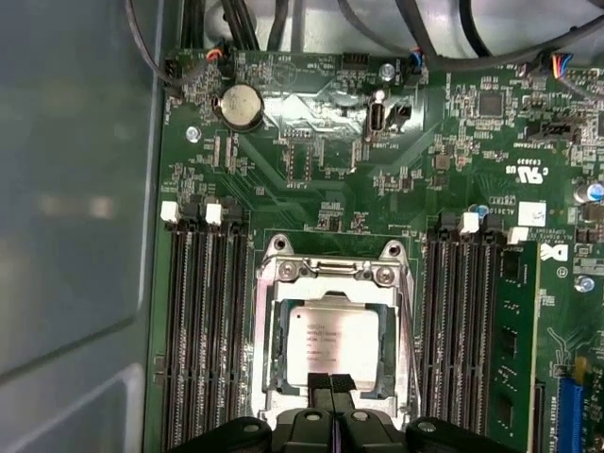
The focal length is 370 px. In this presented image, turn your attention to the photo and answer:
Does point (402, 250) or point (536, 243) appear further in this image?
point (402, 250)

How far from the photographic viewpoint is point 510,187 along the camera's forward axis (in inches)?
7.16

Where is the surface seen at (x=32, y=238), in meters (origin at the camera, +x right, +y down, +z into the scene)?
(-0.079, 0.002, 0.108)

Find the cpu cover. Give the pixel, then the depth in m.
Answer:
(325, 284), 0.177 m

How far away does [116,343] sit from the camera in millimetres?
159

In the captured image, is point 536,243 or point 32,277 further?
point 536,243

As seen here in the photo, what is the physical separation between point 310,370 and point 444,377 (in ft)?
0.213

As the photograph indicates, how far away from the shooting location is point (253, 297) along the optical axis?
0.182 m

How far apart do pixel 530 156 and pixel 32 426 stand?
0.748ft

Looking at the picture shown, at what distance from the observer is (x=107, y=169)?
0.146 meters

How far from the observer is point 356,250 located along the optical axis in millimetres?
183

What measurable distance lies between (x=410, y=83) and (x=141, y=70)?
0.128 m

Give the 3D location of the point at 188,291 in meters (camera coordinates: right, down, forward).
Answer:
(-0.056, 0.029, 0.182)

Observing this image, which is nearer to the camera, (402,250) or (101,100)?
(101,100)

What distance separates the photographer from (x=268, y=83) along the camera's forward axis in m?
0.186

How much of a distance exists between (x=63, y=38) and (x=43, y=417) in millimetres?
121

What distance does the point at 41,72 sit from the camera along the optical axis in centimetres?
10.9

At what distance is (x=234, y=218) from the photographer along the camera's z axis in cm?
16.6
